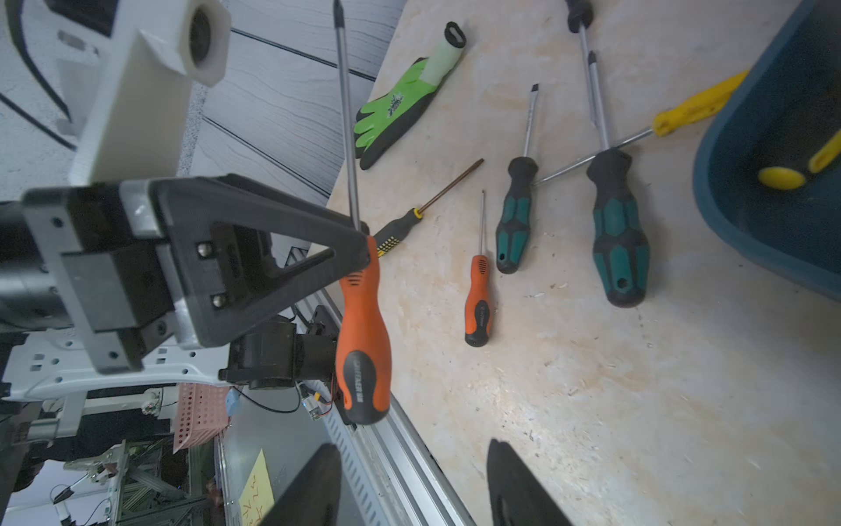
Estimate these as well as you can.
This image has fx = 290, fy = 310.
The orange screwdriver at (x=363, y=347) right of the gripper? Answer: No
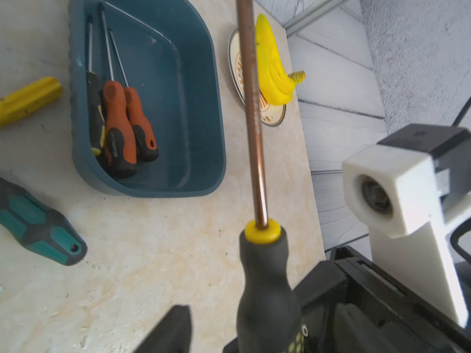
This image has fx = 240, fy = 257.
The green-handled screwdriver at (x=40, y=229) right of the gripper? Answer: No
